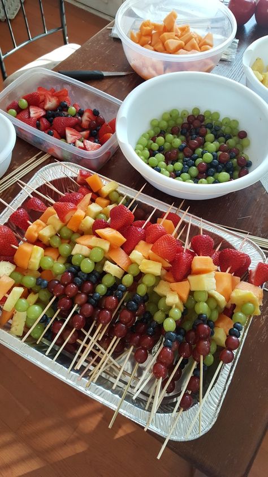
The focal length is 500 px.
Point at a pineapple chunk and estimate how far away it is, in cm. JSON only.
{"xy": [202, 282], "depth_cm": 68.6}
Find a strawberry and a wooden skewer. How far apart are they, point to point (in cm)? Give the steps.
Strawberry: at (232, 260), depth ≈ 72.7 cm
Wooden skewer: at (123, 396), depth ≈ 66.4 cm
Difference across the image ≈ 23.7 cm
Depth difference = 72.7 - 66.4 = 6.3 cm
Total distance = √(difference across the image² + depth difference²) = √(23.7² + 6.3²) = 24.5 cm
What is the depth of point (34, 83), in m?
1.041
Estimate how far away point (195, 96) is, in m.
0.955
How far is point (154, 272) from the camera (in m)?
0.708
